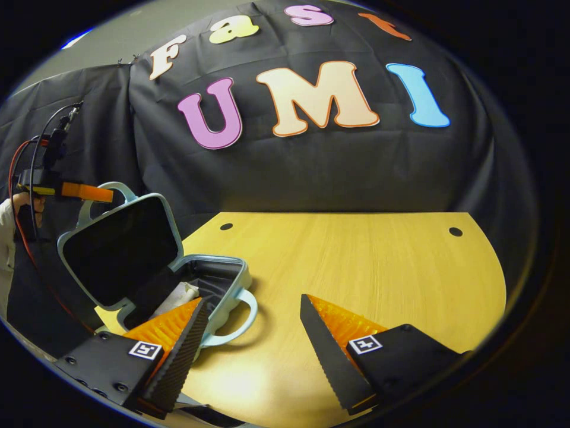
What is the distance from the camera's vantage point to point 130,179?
72.8cm

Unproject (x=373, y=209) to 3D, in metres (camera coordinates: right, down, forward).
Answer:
(0.328, -0.020, 0.644)

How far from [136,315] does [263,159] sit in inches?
25.95

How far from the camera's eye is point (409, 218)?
22.56 inches

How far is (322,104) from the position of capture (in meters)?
0.509

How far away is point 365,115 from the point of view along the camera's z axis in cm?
49.6

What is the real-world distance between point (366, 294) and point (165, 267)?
0.468m

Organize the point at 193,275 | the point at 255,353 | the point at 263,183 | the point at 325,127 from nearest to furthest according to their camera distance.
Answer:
the point at 255,353 → the point at 193,275 → the point at 325,127 → the point at 263,183

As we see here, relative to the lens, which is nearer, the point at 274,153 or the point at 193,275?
the point at 193,275

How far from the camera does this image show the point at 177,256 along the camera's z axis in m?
0.411

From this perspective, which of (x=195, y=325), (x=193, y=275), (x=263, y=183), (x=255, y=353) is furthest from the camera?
(x=263, y=183)

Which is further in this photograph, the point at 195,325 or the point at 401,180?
the point at 401,180

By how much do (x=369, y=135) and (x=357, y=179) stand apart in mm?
177

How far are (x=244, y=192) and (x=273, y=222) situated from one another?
177 mm

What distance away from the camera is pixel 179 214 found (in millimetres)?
864

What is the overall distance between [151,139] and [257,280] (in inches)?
33.81

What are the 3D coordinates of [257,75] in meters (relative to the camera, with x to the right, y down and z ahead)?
(-0.064, -0.550, 0.494)

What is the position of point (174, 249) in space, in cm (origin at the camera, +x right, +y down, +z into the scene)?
(-27.0, 10.2, 40.5)

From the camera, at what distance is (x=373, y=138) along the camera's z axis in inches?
20.75

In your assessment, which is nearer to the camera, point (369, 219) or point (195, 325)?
point (195, 325)

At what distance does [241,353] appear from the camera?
0.262 m

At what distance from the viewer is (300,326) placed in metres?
0.314

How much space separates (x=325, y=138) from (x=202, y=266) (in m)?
0.568
